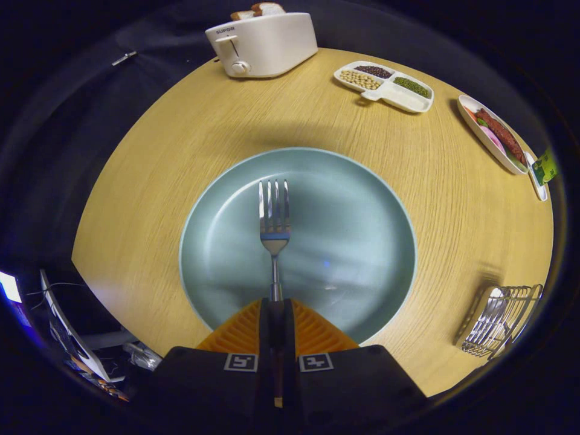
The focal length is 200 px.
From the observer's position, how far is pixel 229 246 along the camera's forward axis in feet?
0.568

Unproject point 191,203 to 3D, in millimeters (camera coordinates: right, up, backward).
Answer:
(-108, 18, -200)

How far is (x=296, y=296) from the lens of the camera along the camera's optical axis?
156 millimetres

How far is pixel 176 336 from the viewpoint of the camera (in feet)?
0.515

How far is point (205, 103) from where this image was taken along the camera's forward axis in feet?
0.847

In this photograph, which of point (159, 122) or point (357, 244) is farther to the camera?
point (159, 122)

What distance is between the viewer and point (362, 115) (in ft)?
0.710

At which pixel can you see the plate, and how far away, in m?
[359,253], 0.162 m

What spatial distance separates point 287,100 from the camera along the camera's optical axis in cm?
23.8

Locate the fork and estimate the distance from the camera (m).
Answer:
(274, 223), 0.167 m

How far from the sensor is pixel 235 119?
234mm

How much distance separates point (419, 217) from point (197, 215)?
0.215 m

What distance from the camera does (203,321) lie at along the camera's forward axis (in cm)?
13.3

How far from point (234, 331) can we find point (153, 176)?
24.7 centimetres

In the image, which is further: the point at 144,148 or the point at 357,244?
the point at 144,148

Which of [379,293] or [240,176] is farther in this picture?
[240,176]

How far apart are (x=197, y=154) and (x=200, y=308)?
20.2 cm

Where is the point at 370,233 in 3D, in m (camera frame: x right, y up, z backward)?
(0.071, -0.016, -0.164)

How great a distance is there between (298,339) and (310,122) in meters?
0.248
